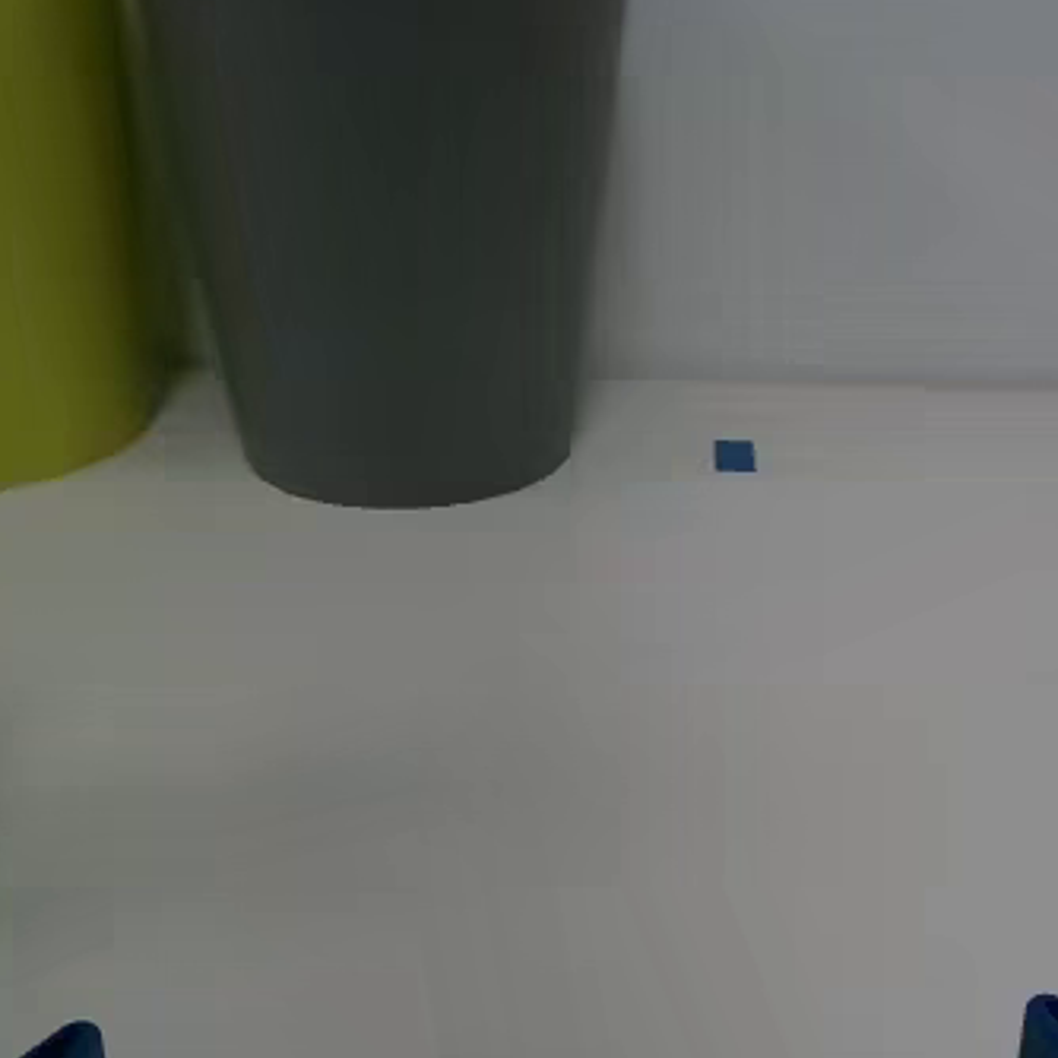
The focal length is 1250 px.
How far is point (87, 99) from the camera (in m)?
0.493
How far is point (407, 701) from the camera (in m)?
0.405
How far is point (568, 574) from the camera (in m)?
0.480
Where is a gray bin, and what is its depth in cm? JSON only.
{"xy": [388, 172], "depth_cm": 44.4}
